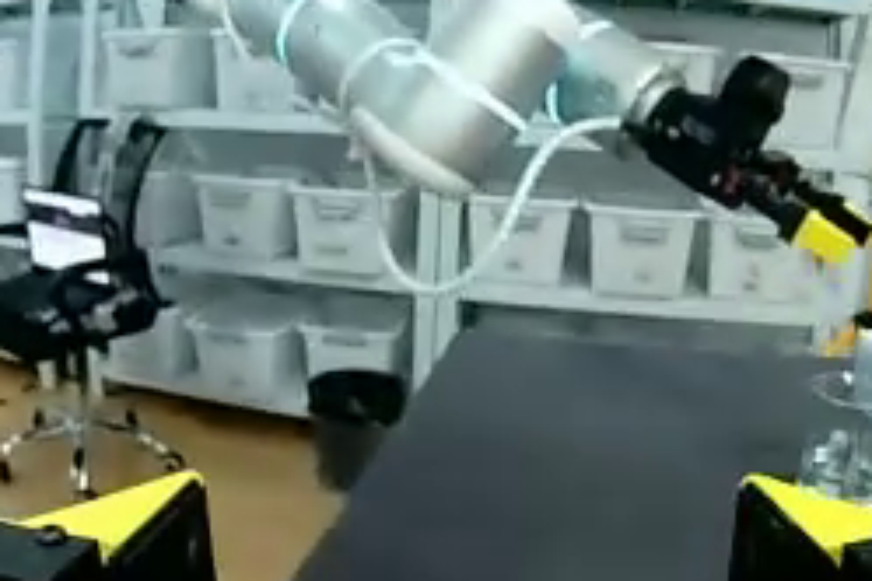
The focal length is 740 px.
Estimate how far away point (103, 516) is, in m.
0.080
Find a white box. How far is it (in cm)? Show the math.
Position in the image: (646, 239)
Endpoints: (593, 247), (688, 254)
Size in the image = √((688 - 593)² + (254 - 247)²) = 95 px
Real size ≈ 24.4 cm
Distance = focal length · real size / size in the image = 740 · 24.4 / 95 = 190.1 cm
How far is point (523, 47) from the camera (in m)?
0.548
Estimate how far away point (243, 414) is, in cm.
227.1
